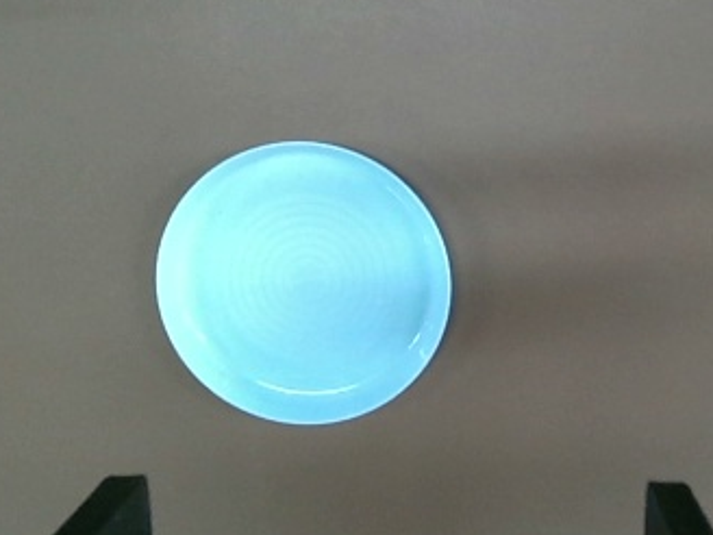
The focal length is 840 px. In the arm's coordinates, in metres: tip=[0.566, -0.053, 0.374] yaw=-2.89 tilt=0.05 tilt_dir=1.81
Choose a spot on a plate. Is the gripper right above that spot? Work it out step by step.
Plate: at (305, 268)
Spot straight below the gripper: (439, 196)
Offset right in the image ≈ -0.086 m
Offset up in the image ≈ -0.046 m
Image right, in the arm's axes = (cos(yaw), sin(yaw)) = (cos(-2.89), sin(-2.89)) = (-0.969, -0.249)
Image up, in the arm's axes = (-sin(yaw), cos(yaw)) = (0.249, -0.969)
Move = offset right · image right + offset up · image up = -0.086 · (-0.969, -0.249) + (-0.046) · (0.249, -0.969) = (0.072, 0.066) m
New position = tip + move = (0.566, -0.053) + (0.072, 0.066) = (0.638, 0.013) m
Length of the move = √(0.072² + 0.066²) = 0.098 m
Lined up (within 0.02 m)? 0.098 ≥ 0.02, so no
